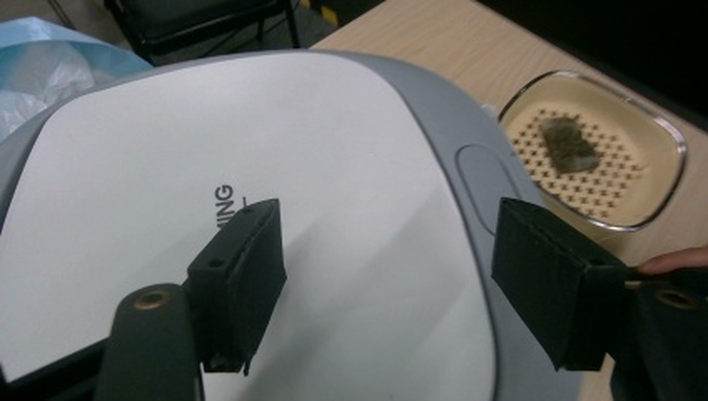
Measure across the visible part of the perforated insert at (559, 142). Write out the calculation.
Actual size ~ 11.0 cm
Endpoints: (523, 114), (624, 193)
Size in the image = sqrt((624 - 523)**2 + (193 - 114)**2) = 128 px
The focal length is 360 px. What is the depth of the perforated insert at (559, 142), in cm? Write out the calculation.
Depth = focal length * actual size / size in the image = 360 * 11.0 / 128 = 30.9 cm
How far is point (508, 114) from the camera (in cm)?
31.9
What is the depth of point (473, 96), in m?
0.499
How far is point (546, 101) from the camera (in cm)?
34.8
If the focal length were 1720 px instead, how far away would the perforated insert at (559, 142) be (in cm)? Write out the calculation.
Depth = focal length * actual size / size in the image = 1720 * 11.0 / 128 = 147.8 cm
